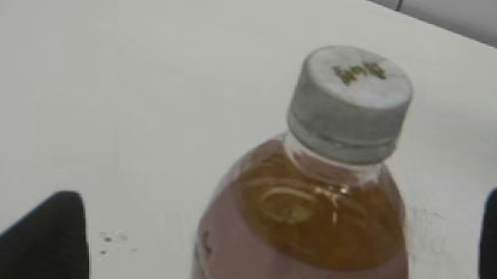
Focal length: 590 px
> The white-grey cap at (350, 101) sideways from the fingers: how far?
right: 1.6 cm
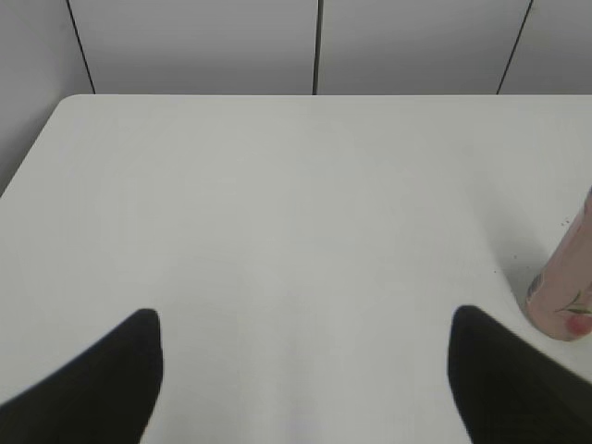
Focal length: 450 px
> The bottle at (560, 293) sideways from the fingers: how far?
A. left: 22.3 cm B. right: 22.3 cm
B
